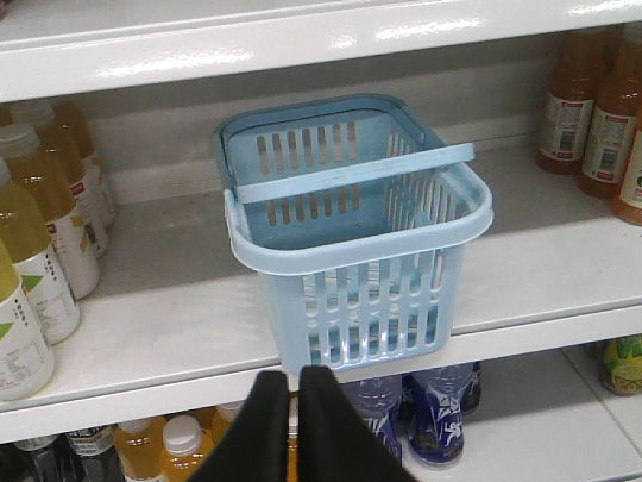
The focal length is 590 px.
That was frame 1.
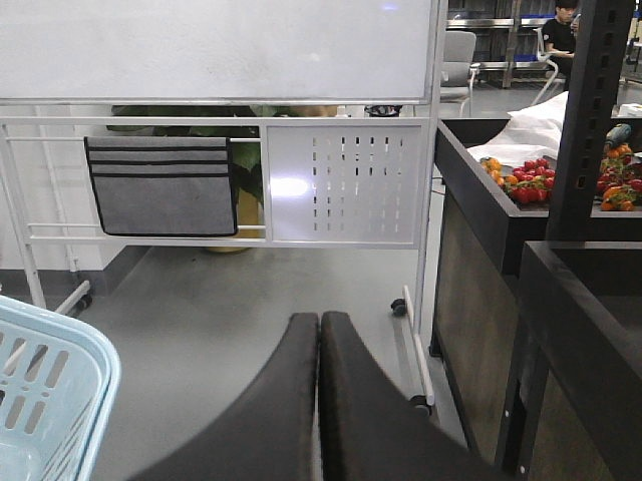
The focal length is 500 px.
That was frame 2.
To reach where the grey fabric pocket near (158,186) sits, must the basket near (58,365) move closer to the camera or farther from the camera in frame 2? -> farther
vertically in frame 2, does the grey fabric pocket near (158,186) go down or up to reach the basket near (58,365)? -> down
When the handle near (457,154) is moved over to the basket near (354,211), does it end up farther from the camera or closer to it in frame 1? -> farther
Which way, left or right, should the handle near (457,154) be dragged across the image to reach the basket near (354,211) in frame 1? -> left
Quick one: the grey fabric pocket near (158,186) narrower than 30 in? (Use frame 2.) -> yep
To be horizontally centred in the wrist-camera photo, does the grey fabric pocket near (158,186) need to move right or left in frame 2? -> right
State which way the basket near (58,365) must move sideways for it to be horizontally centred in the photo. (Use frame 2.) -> right
